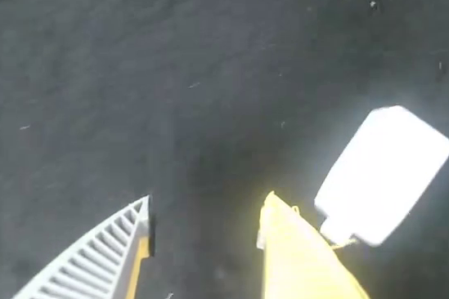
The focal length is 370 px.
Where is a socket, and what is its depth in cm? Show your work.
Position in the image: (383, 173)
Edge pixels: (332, 243), (420, 119)
Size in the image = sqrt((420 - 332)^2 + (243 - 119)^2) = 152 px
Real size ≈ 6.3 cm
Distance from the camera = focal length * real size / size in the image = 370 * 6.3 / 152 = 15.3 cm
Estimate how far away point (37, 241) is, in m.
0.161
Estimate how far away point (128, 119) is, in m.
0.165
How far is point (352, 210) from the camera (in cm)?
15.4
